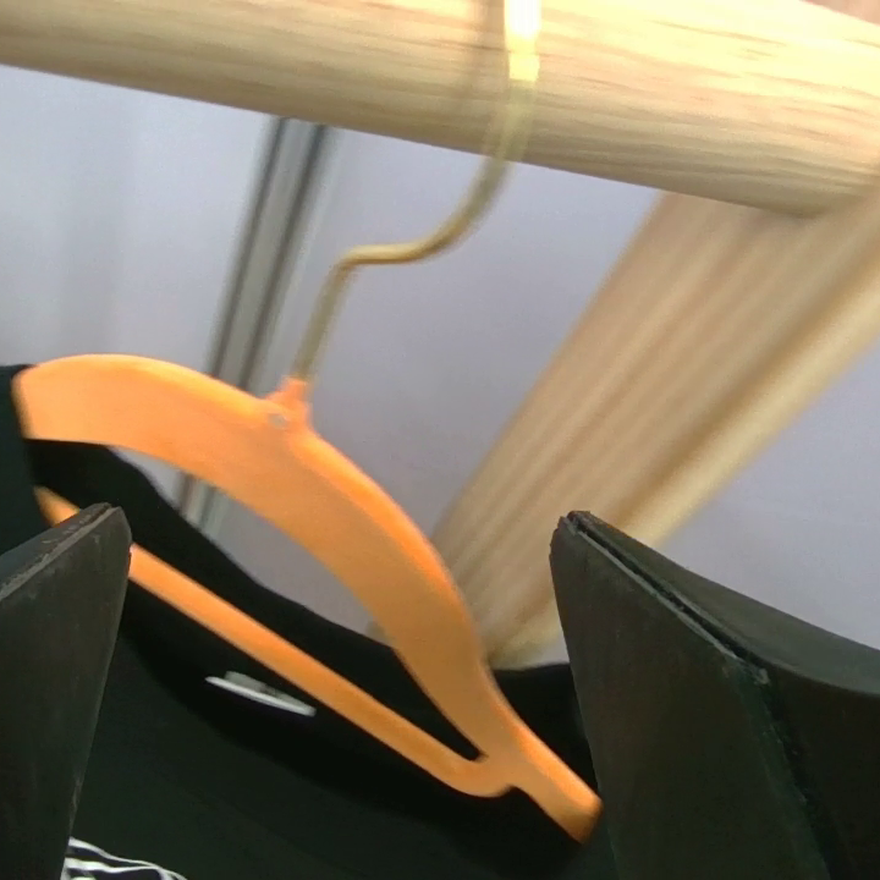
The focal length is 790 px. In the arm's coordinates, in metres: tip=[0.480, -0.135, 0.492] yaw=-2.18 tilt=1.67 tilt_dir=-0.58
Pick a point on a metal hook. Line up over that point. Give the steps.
Metal hook: pixel (513, 120)
Where the gripper would land: (339, 527)
Error right in the picture ≈ -0.002 m
Error up in the picture ≈ -0.002 m
Picture right, in the arm's axes = (cos(yaw), sin(yaw)) = (cos(-2.18), sin(-2.18)) = (-0.572, -0.820)
Picture up, in the arm's axes = (-sin(yaw), cos(yaw)) = (0.820, -0.572)
Move = error right × picture right + error up × picture up = -0.002 × (-0.572, -0.820) + (-0.002) × (0.820, -0.572) = (0.000, 0.003) m
New position = tip + move = (0.480, -0.135) + (0.000, 0.003) = (0.480, -0.132) m
Length of the move = √(0.000² + 0.003²) = 0.003 m
Lined up to begin with (within 0.02 m)? 0.003 < 0.02, so yes
